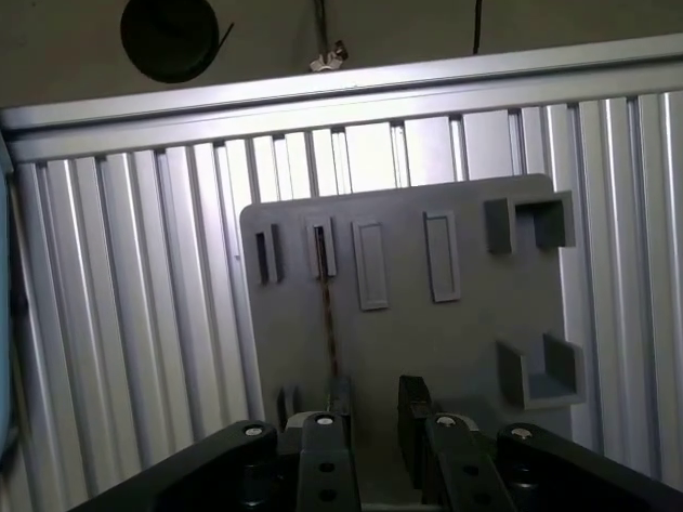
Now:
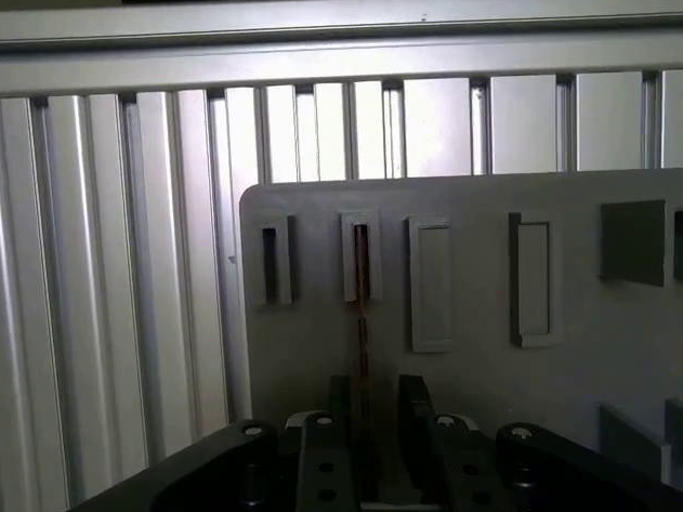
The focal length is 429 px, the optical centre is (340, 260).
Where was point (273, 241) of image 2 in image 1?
[263, 242]
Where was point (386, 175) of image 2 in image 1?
[338, 192]
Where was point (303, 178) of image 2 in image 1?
[282, 198]
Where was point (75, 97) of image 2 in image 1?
[124, 154]
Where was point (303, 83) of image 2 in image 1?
[278, 134]
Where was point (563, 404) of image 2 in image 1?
[471, 340]
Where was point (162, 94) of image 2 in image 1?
[183, 148]
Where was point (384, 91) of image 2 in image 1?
[333, 135]
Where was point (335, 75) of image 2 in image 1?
[296, 127]
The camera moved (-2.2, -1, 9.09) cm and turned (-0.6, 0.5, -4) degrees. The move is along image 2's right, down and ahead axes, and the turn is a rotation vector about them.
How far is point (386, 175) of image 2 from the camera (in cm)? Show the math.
Same point in image 1: (338, 192)
Lens distortion: small
With the camera's turn undone = (338, 192) rotated by (0.6, -0.5, 4) degrees = (339, 187)
Shift in x = 339 - 386 = -47 px
Pixels from centre = 339 - 340 = -1 px
Depth = (focal length * move right - pixels from centre * move ahead) / shift = (429 * (-2.2) - (-1) * 9.09) / (-47) = (-943.8 - (-9.09)) / (-47) = -934.71 / (-47) = 19.9 cm
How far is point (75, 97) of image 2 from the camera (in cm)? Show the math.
Same point in image 1: (124, 154)
Lens distortion: small
With the camera's turn undone = (124, 154) rotated by (0.6, -0.5, 4) degrees = (127, 134)
Shift in x = 127 - 75 = 52 px
Pixels from centre = 127 - 340 = -213 px
Depth = (focal length * move right - pixels from centre * move ahead) / shift = (429 * (-2.2) - (-213) * 9.09) / 52 = (-943.8 - (-1936.17)) / 52 = 992.37 / 52 = 19.1 cm
